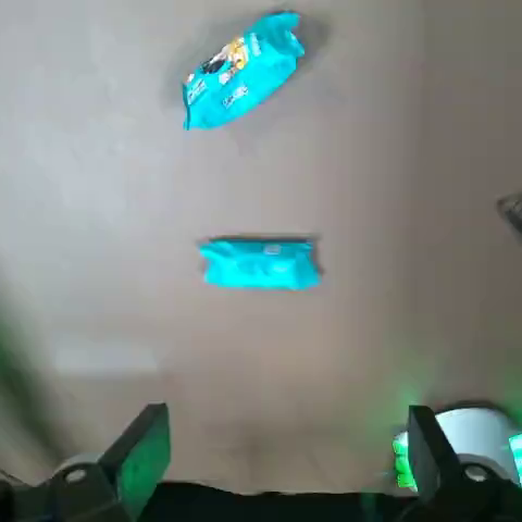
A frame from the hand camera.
How should the TCP move vertically in its camera image, up or down, to point straight at the teal packet at (249,70)?
Move the hand up.
